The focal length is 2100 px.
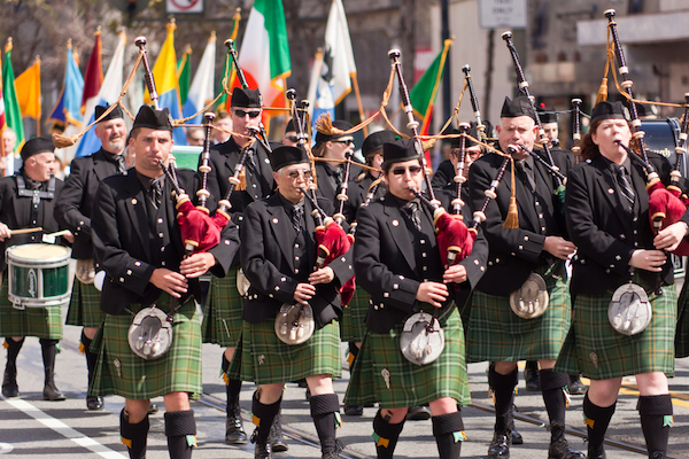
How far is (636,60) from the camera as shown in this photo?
131 ft

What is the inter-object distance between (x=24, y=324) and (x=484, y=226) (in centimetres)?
481

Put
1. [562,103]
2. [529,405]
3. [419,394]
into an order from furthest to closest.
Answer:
[562,103]
[529,405]
[419,394]

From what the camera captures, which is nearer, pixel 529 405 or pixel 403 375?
pixel 403 375

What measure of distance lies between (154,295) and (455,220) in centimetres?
152

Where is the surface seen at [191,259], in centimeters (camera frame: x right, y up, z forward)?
(-69, -14, 946)

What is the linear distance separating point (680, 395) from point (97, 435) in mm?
3894

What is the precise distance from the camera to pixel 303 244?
10.2m

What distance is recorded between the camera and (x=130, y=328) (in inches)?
383

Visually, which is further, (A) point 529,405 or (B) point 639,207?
(A) point 529,405

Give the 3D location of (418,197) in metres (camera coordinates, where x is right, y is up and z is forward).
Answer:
(0.33, 0.14, 9.44)

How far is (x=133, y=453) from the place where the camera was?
9898 millimetres

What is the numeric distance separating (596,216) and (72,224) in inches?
166

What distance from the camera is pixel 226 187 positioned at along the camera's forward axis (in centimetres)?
1261

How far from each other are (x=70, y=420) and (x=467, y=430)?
2680 millimetres

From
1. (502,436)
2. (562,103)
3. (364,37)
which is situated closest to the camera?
(502,436)

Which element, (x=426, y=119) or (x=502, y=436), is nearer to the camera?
(x=502, y=436)

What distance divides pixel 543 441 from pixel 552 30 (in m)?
39.8

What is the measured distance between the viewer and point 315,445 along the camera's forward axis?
1183 cm

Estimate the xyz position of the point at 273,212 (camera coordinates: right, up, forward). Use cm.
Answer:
(-35, 8, 1030)

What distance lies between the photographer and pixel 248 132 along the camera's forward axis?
12531mm

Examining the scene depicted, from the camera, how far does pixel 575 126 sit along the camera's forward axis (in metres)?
14.0

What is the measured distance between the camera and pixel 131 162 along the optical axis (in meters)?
14.3
